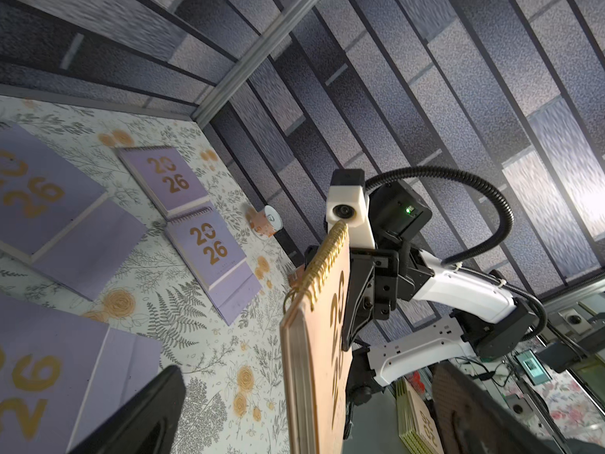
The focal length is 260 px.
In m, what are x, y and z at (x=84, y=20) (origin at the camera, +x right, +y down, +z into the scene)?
(-0.349, -0.311, 0.425)

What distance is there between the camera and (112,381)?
1.044 ft

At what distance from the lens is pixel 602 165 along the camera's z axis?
0.628m

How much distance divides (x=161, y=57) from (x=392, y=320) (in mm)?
936

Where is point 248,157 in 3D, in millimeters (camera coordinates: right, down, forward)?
(-175, -213, 862)

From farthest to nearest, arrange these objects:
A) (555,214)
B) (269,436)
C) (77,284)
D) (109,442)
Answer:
(555,214), (269,436), (77,284), (109,442)

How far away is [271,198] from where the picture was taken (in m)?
0.874

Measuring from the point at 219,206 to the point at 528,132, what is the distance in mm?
802

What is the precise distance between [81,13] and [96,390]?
0.510 meters

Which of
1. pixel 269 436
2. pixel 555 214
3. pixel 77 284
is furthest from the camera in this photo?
pixel 555 214

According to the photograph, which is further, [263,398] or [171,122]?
[171,122]

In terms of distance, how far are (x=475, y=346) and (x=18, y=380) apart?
630mm

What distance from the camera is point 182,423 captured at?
354mm

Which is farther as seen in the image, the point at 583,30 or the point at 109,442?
the point at 583,30

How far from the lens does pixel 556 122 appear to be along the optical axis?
2.062 feet

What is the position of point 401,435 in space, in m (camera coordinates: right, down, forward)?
(0.296, 0.584, 0.780)

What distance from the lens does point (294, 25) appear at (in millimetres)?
729

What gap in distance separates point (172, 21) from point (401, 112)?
0.571 m

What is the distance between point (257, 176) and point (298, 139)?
177 millimetres

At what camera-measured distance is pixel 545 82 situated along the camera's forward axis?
61.5 centimetres

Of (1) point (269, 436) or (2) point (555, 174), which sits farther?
(2) point (555, 174)

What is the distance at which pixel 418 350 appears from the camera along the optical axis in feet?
1.714

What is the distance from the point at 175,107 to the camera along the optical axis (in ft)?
2.486
